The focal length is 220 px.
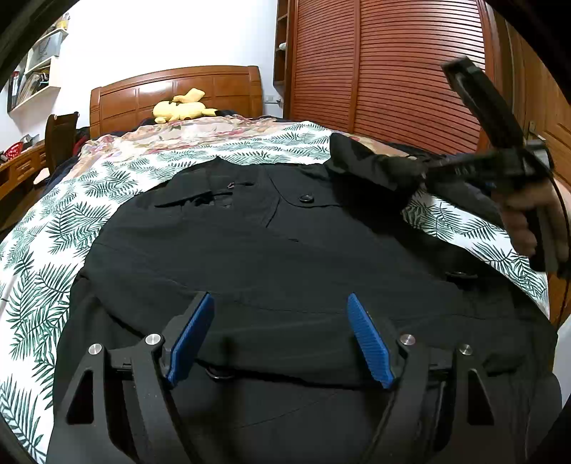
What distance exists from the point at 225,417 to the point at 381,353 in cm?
9.8

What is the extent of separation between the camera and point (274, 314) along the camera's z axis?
0.157 meters

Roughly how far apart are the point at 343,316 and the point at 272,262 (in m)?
0.088

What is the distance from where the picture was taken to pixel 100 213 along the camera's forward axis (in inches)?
12.40

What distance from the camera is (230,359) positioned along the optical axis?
0.410ft

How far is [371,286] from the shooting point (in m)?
0.178

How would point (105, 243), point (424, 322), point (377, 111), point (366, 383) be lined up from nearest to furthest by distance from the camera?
point (366, 383) → point (424, 322) → point (105, 243) → point (377, 111)

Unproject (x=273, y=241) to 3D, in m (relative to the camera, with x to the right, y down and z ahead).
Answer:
(-0.006, 0.000, 0.238)

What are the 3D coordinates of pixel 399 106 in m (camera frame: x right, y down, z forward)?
(0.489, -0.547, 0.674)

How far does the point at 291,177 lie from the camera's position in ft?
1.268

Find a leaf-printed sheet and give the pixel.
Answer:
(54,228)

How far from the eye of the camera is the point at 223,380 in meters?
0.118

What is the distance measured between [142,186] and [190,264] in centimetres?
35.2

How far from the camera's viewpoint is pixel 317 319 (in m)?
0.151

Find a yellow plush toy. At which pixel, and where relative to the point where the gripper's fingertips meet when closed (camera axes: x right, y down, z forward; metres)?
(183, 108), offset (-0.633, -0.913, 1.045)

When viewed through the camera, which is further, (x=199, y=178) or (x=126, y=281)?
(x=199, y=178)

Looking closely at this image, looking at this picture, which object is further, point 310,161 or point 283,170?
point 310,161

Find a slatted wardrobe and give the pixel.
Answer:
(392, 64)

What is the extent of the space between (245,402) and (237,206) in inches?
9.91

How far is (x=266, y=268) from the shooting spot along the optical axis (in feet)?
0.668
